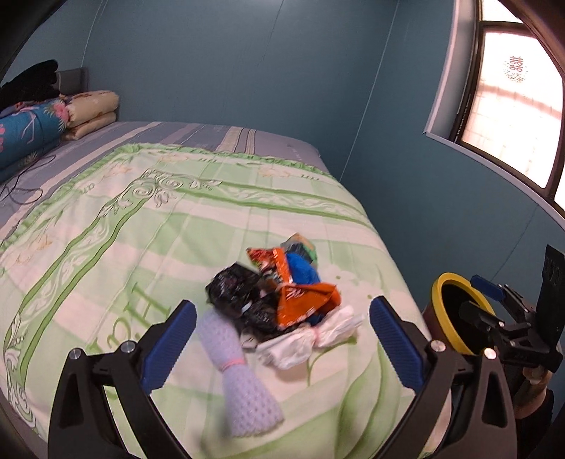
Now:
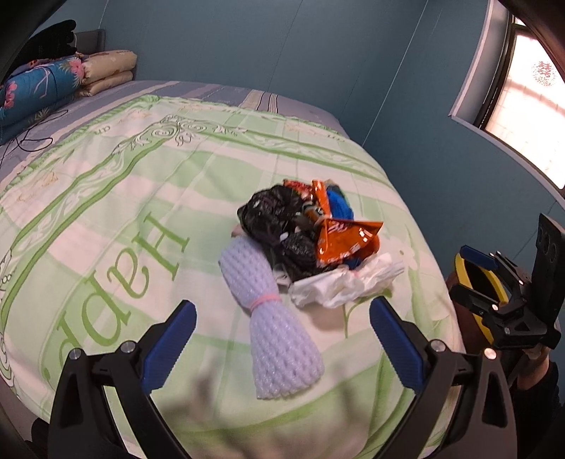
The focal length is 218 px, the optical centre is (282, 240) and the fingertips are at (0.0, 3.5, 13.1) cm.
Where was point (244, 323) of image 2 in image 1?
[219, 379]
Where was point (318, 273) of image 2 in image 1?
[279, 335]
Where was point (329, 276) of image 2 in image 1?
[288, 339]
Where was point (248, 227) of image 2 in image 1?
[214, 304]
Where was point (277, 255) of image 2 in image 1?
[242, 323]
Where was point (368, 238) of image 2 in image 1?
[325, 299]
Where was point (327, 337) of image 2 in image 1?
[291, 387]
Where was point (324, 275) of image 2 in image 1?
[285, 336]
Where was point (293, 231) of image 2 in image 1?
[258, 296]
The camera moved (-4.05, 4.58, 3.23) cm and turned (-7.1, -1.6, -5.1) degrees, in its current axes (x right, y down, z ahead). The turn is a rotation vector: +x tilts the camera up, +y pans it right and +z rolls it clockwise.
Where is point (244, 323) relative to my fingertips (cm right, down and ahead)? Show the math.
Same point in image 1: (219, 379)
Lens distortion: too large to triangulate
Estimated depth: about 18.0 cm
Right of the camera: about -3.3 cm
Down from the camera: about 7.3 cm
Offset = (right, down, depth) - fingertips = (-3.3, 7.3, 18.0) - (0.0, 3.5, 13.1) = (-3.3, 3.8, 4.9) cm
Between the fingers? no
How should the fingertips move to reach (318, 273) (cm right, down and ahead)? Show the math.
Same point in image 1: (279, 335)
Lens distortion: small
Without the rotation = (279, 335) rotated by (7.1, 1.6, 5.1) degrees = (278, 304)
Shift in x = 278 - 318 = -40 px
Pixels from centre = 278 - 282 = -4 px
Depth = (focal length * move right - pixels from centre * move ahead) / shift = (218 * (-4.05) - (-4) * 3.23) / (-40) = (-882.9 - (-12.92)) / (-40) = -869.98 / (-40) = 21.7 cm
Right of the camera = (x - centre x) * depth / focal length = (318 - 282) * 21.7 / 218 = 3.6 cm
Down from the camera = (y - centre y) * depth / focal length = (273 - 240) * 21.7 / 218 = 3.3 cm
Offset = (right, down, depth) - fingertips = (3.6, 3.3, 21.7) - (0.0, 3.5, 13.1) = (3.6, -0.2, 8.6) cm
Between the fingers? no
